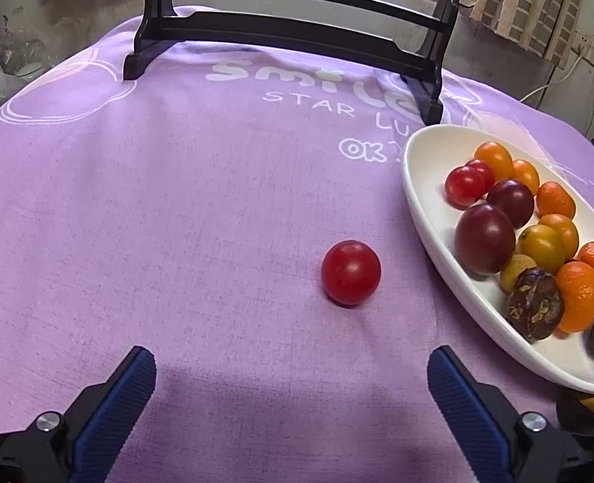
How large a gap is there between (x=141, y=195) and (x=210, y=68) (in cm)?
22.2

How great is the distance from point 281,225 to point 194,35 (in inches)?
12.22

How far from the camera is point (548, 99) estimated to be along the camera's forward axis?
872 mm

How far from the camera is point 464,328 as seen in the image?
17.4 cm

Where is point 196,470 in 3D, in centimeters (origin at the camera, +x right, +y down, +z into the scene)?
(-3.9, 8.9, 10.8)

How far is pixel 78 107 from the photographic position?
0.818 feet

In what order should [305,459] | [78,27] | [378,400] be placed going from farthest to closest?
[78,27] → [378,400] → [305,459]

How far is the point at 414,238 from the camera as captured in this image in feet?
0.703

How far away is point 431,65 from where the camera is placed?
34.3 centimetres

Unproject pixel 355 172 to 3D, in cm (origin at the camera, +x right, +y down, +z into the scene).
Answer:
(4.3, -5.1, 24.9)

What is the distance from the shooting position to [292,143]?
25.5 centimetres

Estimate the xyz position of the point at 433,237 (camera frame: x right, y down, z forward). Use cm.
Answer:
(6.9, -0.2, 16.4)

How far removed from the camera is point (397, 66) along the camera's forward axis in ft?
1.191

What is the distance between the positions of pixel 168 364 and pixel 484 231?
0.585 ft

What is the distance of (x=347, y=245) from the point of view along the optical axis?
0.554 ft

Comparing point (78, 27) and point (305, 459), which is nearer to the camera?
point (305, 459)

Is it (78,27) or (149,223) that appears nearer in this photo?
(149,223)

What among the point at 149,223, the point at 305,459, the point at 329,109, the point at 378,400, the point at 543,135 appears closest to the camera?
the point at 305,459

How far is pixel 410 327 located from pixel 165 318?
0.406ft

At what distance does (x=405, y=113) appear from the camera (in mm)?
340

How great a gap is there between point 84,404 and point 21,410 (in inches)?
3.07

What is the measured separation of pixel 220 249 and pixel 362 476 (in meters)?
0.133

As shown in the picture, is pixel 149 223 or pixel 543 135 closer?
pixel 149 223
